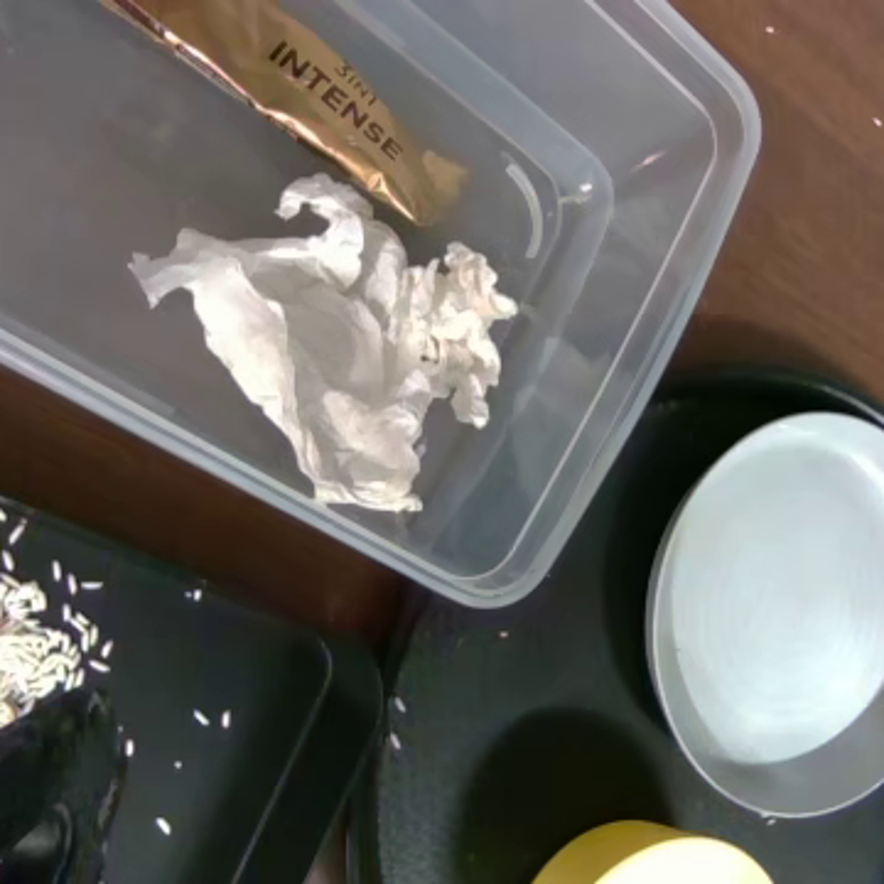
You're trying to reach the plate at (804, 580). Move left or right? right
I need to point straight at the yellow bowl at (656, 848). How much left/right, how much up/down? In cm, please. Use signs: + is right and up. (+5.4, -19.8)
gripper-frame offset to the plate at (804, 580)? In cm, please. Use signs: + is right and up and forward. (+14.1, -15.9, +24.9)
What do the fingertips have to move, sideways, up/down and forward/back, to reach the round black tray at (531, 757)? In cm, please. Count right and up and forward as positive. (+0.7, -19.1, +16.9)
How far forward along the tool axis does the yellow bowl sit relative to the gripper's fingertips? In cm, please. 13.2
